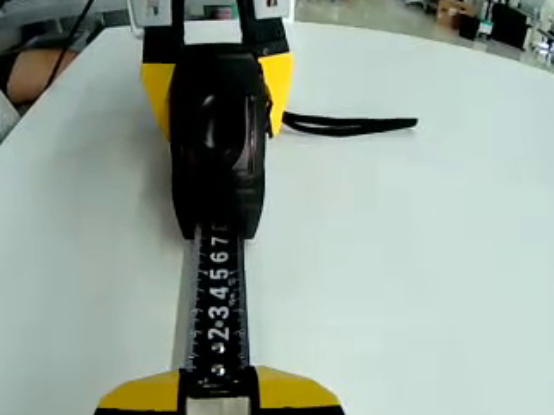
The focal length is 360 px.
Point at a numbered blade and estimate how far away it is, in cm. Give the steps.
Pixel: (219, 315)
Endpoints: (191, 310), (244, 314)
Apparent size = √((244 − 191)² + (314 − 310)²) = 53 px
Real size ≈ 2.1 cm
Depth = focal length × real size / apparent size = 360 × 2.1 / 53 = 14.3 cm
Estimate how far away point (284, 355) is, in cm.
14.5
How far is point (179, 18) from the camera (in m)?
0.20
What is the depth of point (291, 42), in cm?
43.2
